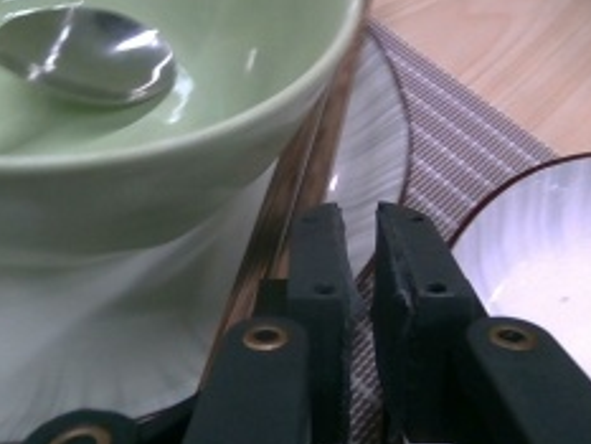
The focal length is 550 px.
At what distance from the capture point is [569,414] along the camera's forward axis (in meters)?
0.055

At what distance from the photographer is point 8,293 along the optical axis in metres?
0.137

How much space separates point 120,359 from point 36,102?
83 mm

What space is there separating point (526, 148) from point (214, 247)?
0.418 feet

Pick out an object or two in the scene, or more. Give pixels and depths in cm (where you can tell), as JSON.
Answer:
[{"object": "chopsticks", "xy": [325, 125]}, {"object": "bowl", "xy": [57, 166], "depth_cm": 7.3}]

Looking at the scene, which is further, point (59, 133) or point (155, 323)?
point (59, 133)

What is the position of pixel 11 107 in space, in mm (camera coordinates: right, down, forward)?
(-83, -33, 161)

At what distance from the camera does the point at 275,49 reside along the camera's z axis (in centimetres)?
14.5

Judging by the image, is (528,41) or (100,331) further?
(528,41)

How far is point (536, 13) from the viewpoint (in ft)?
0.880

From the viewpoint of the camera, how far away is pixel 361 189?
0.486 feet

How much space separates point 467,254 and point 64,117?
0.399 feet

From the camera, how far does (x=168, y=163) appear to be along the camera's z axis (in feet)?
0.265

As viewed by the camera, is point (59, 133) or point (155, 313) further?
point (59, 133)

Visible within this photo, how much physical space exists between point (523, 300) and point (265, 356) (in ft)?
0.319

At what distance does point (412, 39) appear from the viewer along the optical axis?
234 millimetres

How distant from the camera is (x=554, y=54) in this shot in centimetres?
25.0

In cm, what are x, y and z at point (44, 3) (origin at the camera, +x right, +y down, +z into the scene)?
(-7.3, -6.3, 15.9)
